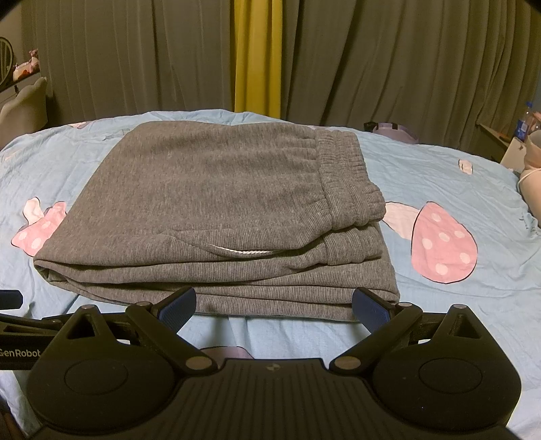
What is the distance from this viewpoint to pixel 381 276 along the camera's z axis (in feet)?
0.588

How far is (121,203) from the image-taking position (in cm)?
24.0

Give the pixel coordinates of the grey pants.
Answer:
(216, 210)

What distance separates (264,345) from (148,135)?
0.954 ft

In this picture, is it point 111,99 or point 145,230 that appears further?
point 111,99

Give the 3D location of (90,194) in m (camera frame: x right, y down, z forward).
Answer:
(-0.217, -0.037, 0.241)

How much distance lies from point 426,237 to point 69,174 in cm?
54.1

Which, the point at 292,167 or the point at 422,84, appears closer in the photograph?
the point at 292,167

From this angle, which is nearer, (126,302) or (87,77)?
(126,302)

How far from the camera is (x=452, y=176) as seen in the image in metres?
0.375

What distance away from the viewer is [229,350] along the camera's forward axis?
0.165 meters

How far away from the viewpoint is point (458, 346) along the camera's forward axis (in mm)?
50

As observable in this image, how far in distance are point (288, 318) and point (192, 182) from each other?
162mm

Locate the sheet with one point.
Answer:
(489, 299)

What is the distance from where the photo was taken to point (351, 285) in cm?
17.6

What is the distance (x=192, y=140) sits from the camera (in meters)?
0.282

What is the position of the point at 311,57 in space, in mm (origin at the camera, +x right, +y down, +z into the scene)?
(192, -796, 984)

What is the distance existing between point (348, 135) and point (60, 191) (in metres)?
0.423

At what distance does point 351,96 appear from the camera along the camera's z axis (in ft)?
3.644

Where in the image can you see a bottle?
(522, 123)

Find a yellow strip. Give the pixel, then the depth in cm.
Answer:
(258, 57), 94.2 cm
